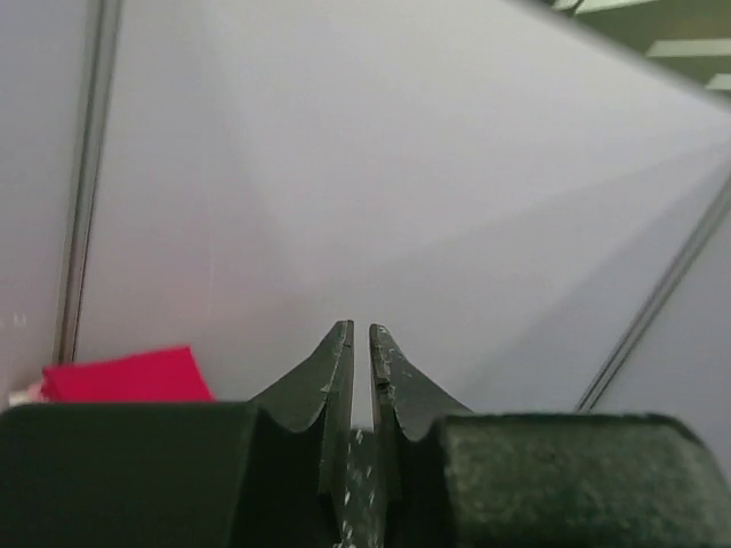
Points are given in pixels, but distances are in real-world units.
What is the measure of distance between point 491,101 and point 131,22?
58.1 cm

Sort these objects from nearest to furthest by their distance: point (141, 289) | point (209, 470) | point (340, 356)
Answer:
point (209, 470) < point (340, 356) < point (141, 289)

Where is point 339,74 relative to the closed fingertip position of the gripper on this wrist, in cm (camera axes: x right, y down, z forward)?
(-4.2, -34.9, 56.9)

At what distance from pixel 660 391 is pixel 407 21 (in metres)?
0.920

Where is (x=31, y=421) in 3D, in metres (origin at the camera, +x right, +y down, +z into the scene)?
(-0.025, 0.011, 0.032)

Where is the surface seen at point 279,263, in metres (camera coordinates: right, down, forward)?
(-0.167, -0.029, 0.847)

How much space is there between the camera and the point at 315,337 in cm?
93.6

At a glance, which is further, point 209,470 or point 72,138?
point 72,138

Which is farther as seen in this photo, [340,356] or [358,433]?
[358,433]

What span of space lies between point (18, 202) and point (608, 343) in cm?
118.9

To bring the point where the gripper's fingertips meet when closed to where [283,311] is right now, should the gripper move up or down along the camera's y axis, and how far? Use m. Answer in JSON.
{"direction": "down", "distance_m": 0.047}

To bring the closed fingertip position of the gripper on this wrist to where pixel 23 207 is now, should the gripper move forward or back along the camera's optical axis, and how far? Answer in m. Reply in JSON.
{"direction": "forward", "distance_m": 0.417}

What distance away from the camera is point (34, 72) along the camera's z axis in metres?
0.517

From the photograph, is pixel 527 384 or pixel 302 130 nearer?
pixel 302 130

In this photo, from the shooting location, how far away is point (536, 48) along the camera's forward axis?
74.9cm

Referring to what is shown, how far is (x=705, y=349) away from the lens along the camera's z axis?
905mm

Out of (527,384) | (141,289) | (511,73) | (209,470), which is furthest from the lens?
(527,384)

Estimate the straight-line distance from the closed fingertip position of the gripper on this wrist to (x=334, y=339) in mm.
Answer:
23

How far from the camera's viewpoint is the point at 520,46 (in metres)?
0.744

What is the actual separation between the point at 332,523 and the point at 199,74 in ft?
2.442

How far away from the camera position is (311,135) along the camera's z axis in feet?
2.471

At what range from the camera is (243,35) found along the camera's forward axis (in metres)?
0.673

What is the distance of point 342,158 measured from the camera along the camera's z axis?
0.780m

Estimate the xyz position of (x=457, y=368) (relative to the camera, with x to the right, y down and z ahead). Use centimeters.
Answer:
(21.1, 21.0, 104.1)

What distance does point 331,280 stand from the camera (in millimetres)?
882

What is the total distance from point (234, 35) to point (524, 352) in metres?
0.882

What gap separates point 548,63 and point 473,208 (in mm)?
279
